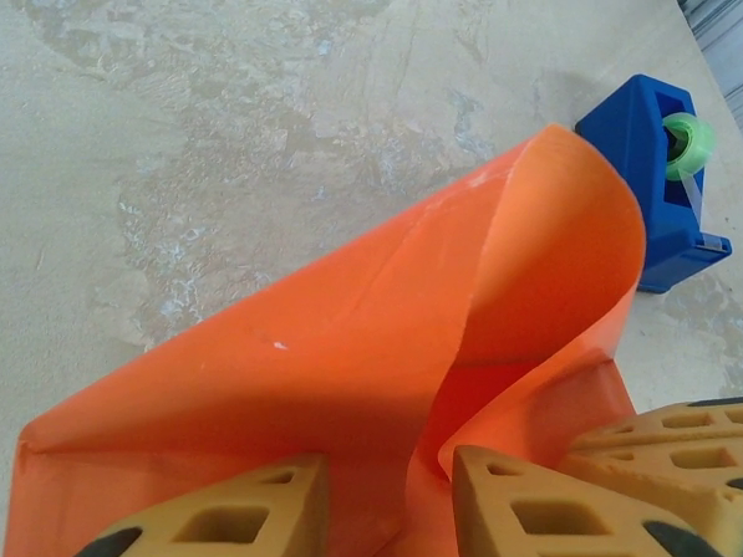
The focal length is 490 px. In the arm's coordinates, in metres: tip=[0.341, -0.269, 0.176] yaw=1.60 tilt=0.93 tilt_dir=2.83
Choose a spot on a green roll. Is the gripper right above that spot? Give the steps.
Green roll: at (687, 137)
Where the gripper would land: (387, 469)
Offset right in the image ≈ 0.269 m
Offset up in the image ≈ 0.235 m
Image right, in the arm's axes = (cos(yaw), sin(yaw)) = (cos(1.60), sin(1.60)) = (-0.029, 1.000)
Image up, in the arm's axes = (-sin(yaw), cos(yaw)) = (-1.000, -0.029)
Move = offset right · image right + offset up · image up = 0.269 · (-0.029, 1.000) + 0.235 · (-1.000, -0.029) = (-0.243, 0.262) m
New position = tip + move = (0.341, -0.269) + (-0.243, 0.262) = (0.098, -0.007) m
Length of the move = √((-0.243)² + 0.262²) = 0.357 m
Lined up (within 0.02 m)? 0.357 ≥ 0.02, so no
